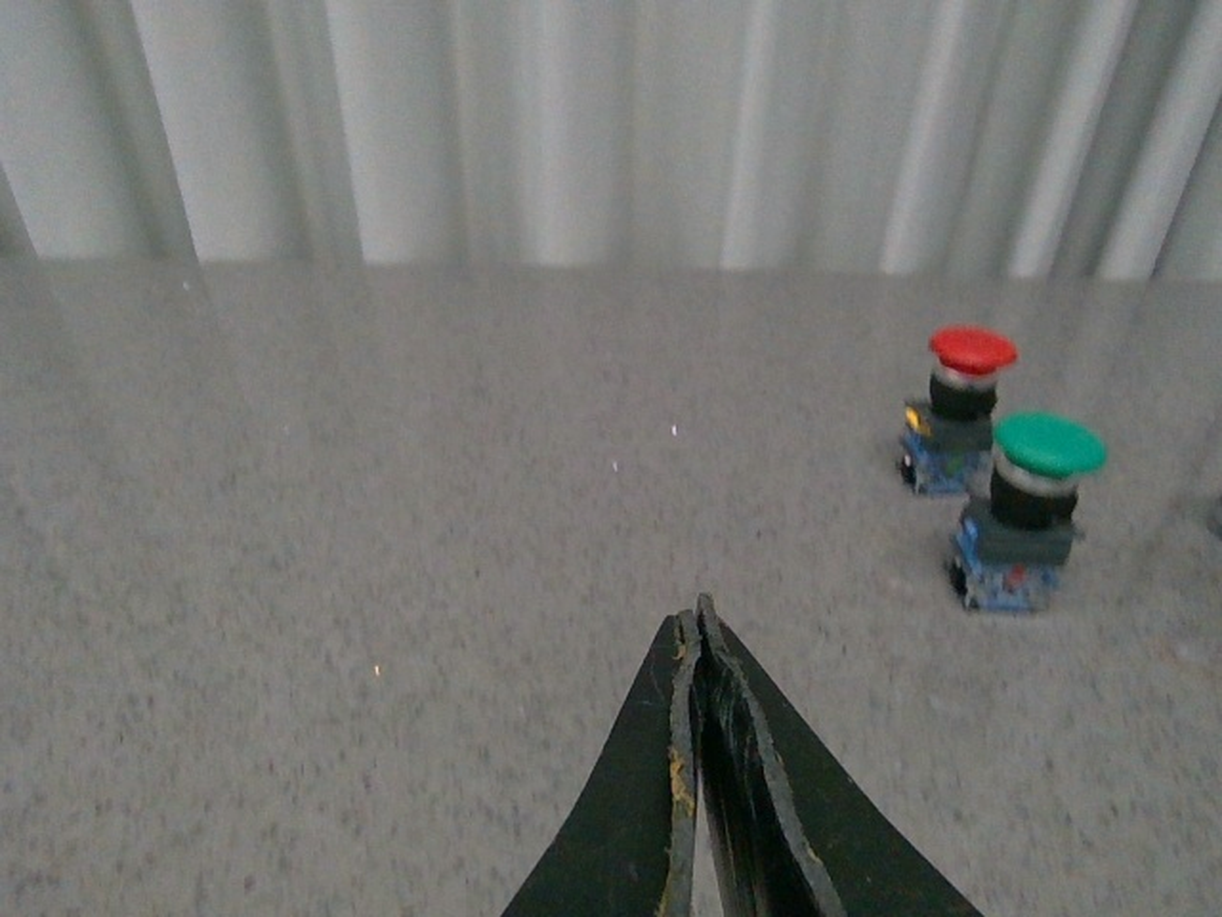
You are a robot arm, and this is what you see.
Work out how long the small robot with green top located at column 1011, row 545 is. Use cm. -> 7.9 cm
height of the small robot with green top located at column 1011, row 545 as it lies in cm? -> 7.3 cm
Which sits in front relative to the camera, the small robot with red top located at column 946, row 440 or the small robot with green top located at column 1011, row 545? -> The small robot with green top
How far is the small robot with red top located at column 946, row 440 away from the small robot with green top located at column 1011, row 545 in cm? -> 8.4 cm
